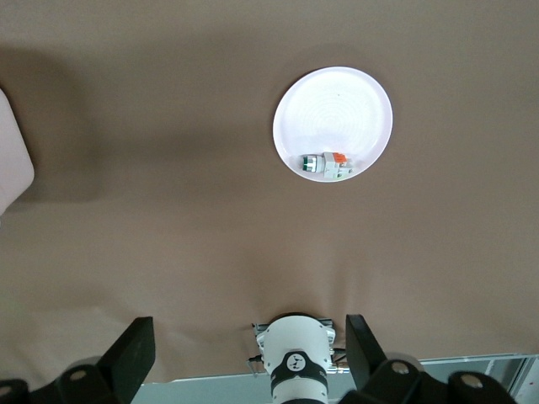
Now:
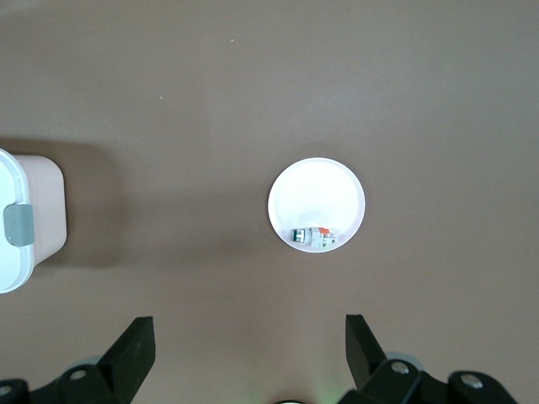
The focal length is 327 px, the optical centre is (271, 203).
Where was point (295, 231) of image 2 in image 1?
[305, 157]
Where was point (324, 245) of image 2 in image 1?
[339, 175]
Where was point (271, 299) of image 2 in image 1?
[277, 228]
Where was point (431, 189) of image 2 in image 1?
[476, 105]
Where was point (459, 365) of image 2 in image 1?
[464, 282]
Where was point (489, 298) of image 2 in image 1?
[512, 223]
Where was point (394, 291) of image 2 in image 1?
[411, 218]
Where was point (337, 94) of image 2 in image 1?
out of view
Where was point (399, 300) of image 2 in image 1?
[415, 227]
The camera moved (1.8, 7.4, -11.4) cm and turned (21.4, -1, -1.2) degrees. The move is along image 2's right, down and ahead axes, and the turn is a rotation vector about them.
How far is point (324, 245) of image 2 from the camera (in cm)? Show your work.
Same point in image 1: (339, 175)
Lens distortion: small
Without the rotation = (339, 175) rotated by (-21.4, 1, 1.2) degrees = (347, 302)
Parallax in y = 302 - 245 = 57 px
Pixels from centre = 302 - 203 = 99 px
Depth = (focal length × move down - pixels from centre × move ahead) / parallax = (327 × 7.4 - 99 × (-11.4)) / 57 = (2419.8 - (-1128.6)) / 57 = 3548.4 / 57 = 62.3 cm
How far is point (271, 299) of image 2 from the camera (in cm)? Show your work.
Same point in image 1: (277, 228)
Lens distortion: small
Without the rotation = (277, 228) rotated by (-21.4, 1, 1.2) degrees = (282, 361)
Parallax in y = 361 - 299 = 62 px
Pixels from centre = 361 - 203 = 158 px
Depth = (focal length × move down - pixels from centre × move ahead) / parallax = (327 × 7.4 - 158 × (-11.4)) / 62 = (2419.8 - (-1801.2)) / 62 = 4221 / 62 = 68.1 cm
